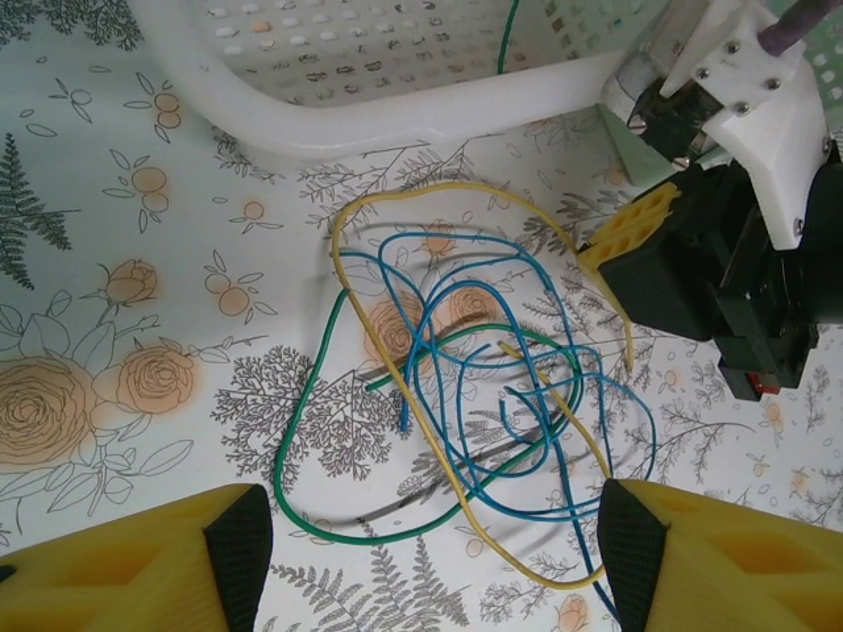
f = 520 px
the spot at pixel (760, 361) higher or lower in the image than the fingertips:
higher
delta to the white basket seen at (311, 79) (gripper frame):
2 in to the left, 3 in up, 8 in forward
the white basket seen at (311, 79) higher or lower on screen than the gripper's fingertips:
higher
